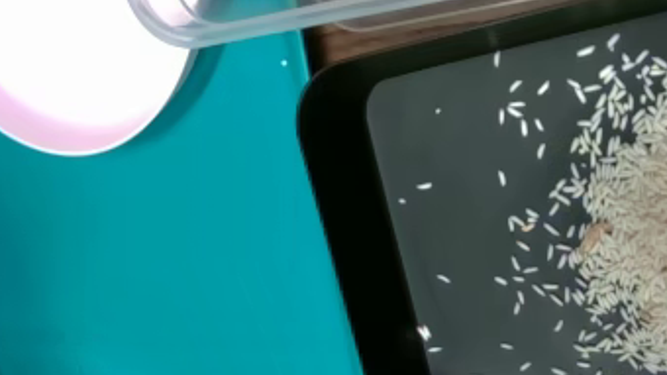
Q: Taking depth into account, what's the distance between pixel (205, 40) and pixel (195, 267)?
A: 38 cm
B: 9 cm
C: 4 cm
D: 19 cm
A: D: 19 cm
Q: Taking depth into account, what's the distance between pixel (161, 328) and pixel (97, 321)?
A: 5 cm
B: 7 cm
A: A: 5 cm
Q: Taking depth into account, what's the distance between pixel (328, 244) and pixel (226, 236)?
A: 9 cm
B: 17 cm
C: 35 cm
D: 71 cm
A: A: 9 cm
